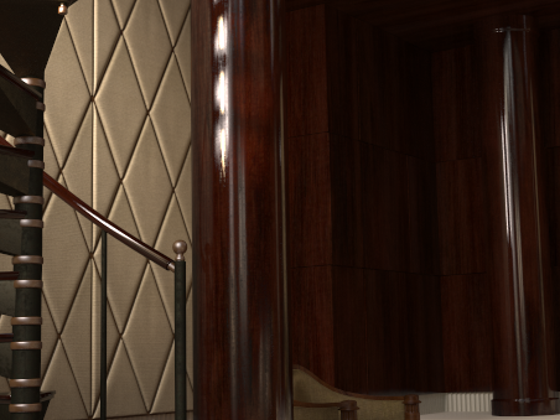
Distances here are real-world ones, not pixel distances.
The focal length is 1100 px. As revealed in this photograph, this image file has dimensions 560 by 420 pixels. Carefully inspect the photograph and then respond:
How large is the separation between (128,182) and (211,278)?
3.37ft

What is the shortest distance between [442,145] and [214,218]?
2.71m

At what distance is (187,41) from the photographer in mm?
4645

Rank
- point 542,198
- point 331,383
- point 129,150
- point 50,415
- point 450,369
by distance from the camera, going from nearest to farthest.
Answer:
point 50,415 < point 129,150 < point 331,383 < point 542,198 < point 450,369

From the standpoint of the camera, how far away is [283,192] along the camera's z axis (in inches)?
136

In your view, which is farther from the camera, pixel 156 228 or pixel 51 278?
pixel 156 228

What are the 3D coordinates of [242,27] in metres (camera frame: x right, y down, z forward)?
(-0.12, -0.57, 3.44)

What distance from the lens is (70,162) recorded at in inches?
159

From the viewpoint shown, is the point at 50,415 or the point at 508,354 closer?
the point at 50,415

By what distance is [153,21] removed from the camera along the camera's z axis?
14.7 feet

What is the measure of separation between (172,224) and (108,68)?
67 centimetres

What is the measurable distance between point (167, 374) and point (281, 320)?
110 centimetres

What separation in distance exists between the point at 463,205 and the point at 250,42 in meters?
2.57

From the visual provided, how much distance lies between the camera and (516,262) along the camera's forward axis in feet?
16.9

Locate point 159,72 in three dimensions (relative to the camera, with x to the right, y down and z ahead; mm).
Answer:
(-485, -555, 4471)

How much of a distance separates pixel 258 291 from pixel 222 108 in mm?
577

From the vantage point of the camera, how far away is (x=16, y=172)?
3.07 metres

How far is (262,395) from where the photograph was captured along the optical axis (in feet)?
10.8

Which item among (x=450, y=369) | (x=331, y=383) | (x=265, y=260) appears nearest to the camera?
(x=265, y=260)

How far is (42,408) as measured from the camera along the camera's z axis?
10.6 feet

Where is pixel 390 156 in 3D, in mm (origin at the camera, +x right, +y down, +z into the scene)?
(555, -266, 5465)

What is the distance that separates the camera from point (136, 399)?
4.19 meters

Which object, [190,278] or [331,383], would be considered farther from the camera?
[331,383]
